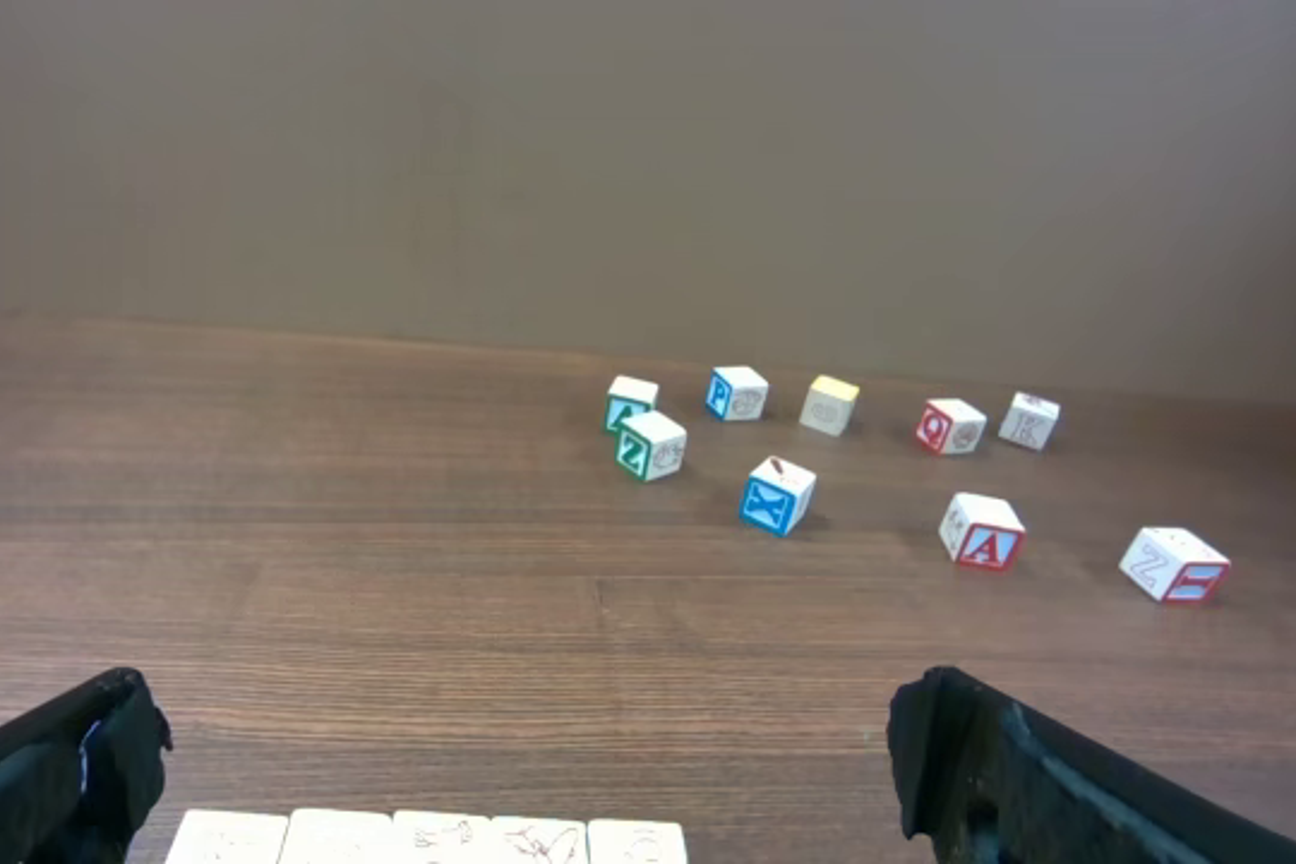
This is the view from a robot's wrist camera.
Q: Suppose each object is pasted where the other one was. Is the animal-marked cube at <1174, 565> now to the right or left of the blue-marked cube at <781, 488>?
A: left
Q: Which object has less sideways clearance from the picture's right border, the blue-marked cube at <781, 488> or the animal-marked cube at <1174, 565>?
A: the animal-marked cube
